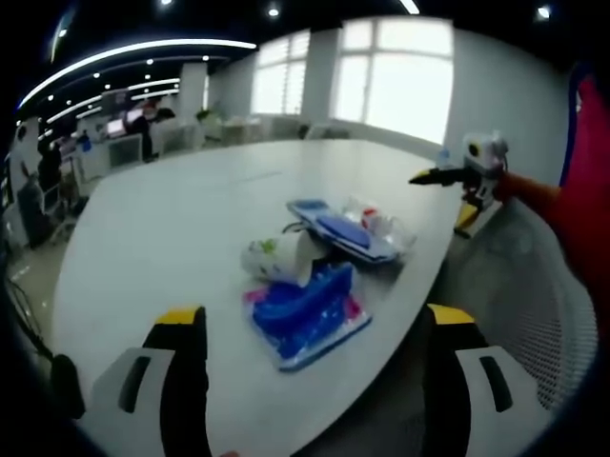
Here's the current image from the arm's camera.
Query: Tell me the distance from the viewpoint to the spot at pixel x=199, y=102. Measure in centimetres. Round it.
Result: approximately 417 centimetres
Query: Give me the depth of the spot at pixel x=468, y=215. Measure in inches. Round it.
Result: approximately 9 inches
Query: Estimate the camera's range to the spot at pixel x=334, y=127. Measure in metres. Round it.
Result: approximately 2.80 metres
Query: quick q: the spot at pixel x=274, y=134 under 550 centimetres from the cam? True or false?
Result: true
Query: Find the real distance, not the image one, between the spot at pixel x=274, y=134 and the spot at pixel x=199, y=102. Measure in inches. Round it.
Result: approximately 148 inches
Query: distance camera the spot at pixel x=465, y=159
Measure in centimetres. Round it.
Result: approximately 28 centimetres
